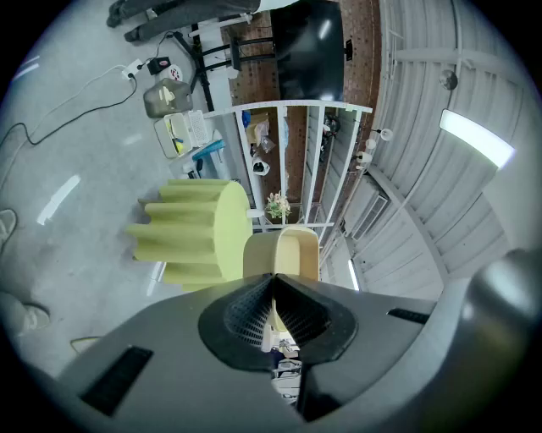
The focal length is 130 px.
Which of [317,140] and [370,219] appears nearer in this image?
[317,140]

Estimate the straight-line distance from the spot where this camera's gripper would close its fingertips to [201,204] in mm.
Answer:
523

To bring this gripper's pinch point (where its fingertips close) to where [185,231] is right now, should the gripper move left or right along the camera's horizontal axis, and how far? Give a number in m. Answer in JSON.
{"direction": "left", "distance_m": 0.370}

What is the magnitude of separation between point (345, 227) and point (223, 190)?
3.385 m

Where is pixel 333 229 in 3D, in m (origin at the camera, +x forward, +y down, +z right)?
(3.831, 0.497, 1.949)

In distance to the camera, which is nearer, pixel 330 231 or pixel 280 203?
pixel 280 203

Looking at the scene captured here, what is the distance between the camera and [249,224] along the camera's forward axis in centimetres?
102.1

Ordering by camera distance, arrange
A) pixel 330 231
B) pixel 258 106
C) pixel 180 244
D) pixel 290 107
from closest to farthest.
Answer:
pixel 180 244, pixel 258 106, pixel 290 107, pixel 330 231

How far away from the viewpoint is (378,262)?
7.090 feet

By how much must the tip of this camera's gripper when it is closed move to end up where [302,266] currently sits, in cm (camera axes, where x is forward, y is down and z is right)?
(10.7, 4.2, 4.7)

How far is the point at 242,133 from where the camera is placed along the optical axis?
1.296 metres

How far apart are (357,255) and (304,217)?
5.818 ft

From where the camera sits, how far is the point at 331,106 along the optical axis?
103.6 centimetres

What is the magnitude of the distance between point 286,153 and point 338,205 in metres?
1.942

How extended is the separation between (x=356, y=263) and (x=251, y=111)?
4.053 m

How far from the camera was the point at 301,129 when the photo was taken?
182.6cm

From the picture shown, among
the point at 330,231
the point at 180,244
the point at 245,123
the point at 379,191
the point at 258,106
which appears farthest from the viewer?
the point at 330,231

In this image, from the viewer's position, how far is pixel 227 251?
0.588m

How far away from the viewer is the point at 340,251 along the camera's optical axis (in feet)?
13.359

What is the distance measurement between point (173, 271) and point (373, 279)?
138.02 inches

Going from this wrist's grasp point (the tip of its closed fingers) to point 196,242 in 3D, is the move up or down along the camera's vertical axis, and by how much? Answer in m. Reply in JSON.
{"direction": "down", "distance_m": 0.064}

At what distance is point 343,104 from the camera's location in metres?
1.003

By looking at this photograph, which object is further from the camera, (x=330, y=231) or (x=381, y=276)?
(x=330, y=231)

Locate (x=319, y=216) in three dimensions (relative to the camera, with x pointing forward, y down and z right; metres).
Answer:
(3.138, 0.052, 1.212)

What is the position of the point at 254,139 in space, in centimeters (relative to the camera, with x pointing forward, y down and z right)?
(141.6, -91.2, -21.2)

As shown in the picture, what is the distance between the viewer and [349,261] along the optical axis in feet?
8.928

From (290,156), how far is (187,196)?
2.029m
